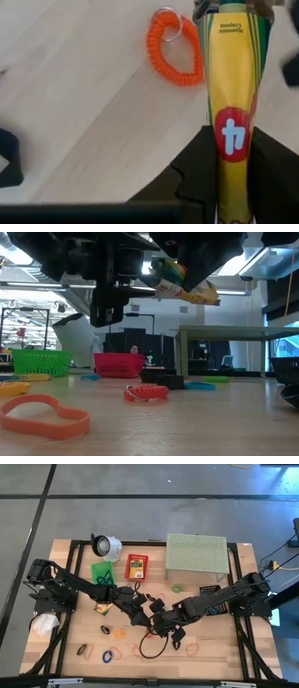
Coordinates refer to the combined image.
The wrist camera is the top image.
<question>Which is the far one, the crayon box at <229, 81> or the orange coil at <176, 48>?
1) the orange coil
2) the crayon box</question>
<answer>1</answer>
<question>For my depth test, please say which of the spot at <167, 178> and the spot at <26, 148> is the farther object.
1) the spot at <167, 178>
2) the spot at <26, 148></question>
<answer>2</answer>
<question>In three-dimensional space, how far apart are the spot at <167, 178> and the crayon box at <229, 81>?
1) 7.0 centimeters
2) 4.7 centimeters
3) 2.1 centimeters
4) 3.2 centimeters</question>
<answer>4</answer>
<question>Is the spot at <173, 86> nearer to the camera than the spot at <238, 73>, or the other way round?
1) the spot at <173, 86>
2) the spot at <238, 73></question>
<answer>2</answer>
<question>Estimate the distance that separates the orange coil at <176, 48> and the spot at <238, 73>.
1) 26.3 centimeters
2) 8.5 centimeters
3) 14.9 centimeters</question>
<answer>3</answer>
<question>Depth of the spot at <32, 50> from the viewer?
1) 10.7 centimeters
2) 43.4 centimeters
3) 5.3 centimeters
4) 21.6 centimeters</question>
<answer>4</answer>
